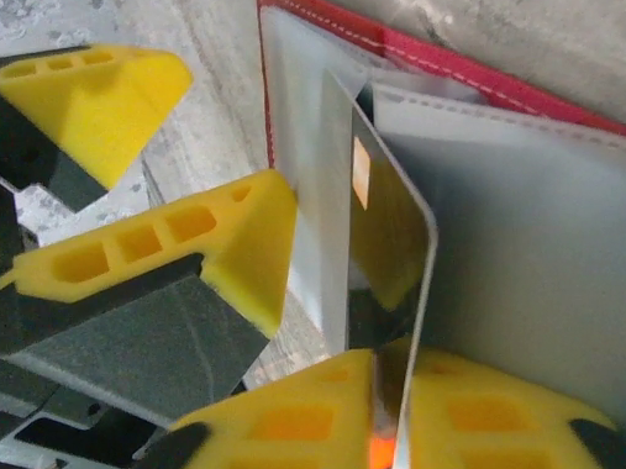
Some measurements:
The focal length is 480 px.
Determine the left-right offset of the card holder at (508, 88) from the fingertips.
right by 1.7 centimeters

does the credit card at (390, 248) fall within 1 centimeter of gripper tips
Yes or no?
no

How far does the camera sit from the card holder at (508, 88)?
roughly 7.0 centimeters

